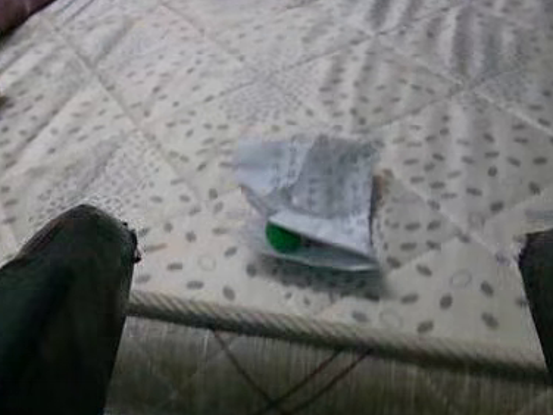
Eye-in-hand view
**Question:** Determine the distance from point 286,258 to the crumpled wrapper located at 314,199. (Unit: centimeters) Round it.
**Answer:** 4cm

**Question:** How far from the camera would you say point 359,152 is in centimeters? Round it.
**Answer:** 32cm

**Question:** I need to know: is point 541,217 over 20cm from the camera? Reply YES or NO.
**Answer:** YES

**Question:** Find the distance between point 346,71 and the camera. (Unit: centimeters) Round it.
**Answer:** 44cm

